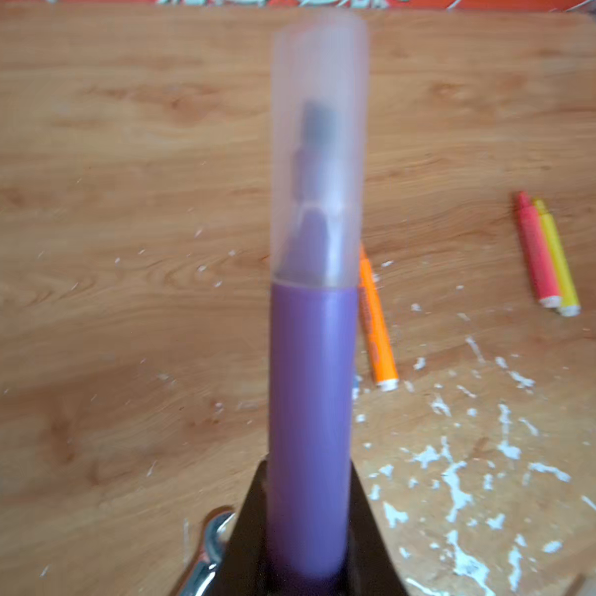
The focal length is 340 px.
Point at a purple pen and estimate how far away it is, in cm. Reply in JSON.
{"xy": [321, 50], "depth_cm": 4.8}
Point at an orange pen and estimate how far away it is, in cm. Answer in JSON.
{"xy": [370, 307], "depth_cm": 26.4}
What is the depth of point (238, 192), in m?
0.303
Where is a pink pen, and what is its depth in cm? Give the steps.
Position in the image: (539, 261)
Opposite edges: (520, 191), (552, 307)
Apparent size = √((552 - 520)² + (307 - 191)²) = 120 px
True size ≈ 12.0 cm
Depth = focal length · true size / apparent size = 340 · 12.0 / 120 = 34.0 cm
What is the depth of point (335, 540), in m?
0.060
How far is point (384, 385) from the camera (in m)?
0.245
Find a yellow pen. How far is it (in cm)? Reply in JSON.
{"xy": [569, 309], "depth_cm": 29.7}
